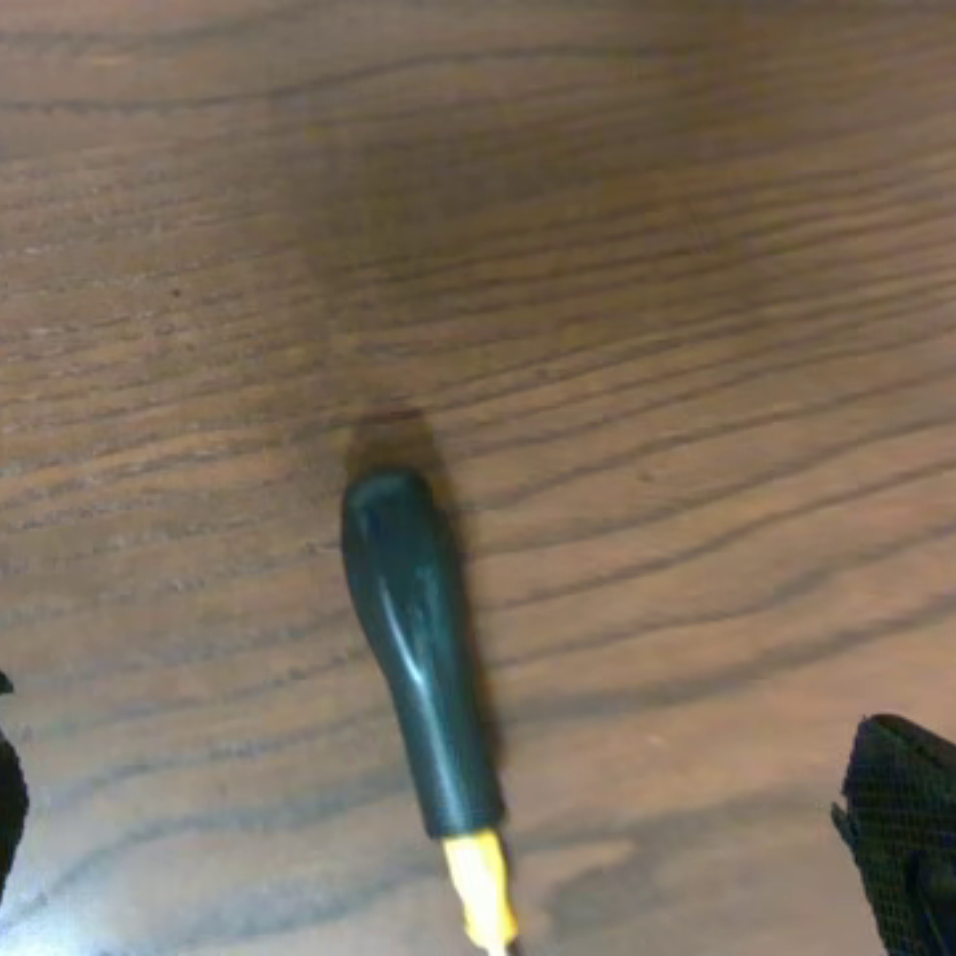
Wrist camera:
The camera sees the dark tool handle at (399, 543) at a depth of 17.1 centimeters.
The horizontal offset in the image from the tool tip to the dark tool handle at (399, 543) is 0.5 centimeters left.
